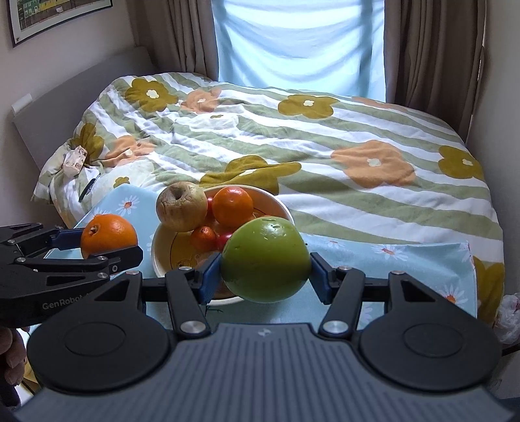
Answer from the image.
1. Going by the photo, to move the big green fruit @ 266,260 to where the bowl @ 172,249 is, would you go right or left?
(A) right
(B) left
(B)
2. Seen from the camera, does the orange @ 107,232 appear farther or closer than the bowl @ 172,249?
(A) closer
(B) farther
(A)
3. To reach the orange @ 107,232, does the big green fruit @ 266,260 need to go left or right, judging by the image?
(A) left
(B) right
(A)
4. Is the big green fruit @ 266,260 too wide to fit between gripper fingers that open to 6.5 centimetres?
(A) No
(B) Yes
(A)
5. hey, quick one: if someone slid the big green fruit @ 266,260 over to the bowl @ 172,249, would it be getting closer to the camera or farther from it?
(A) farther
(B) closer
(A)
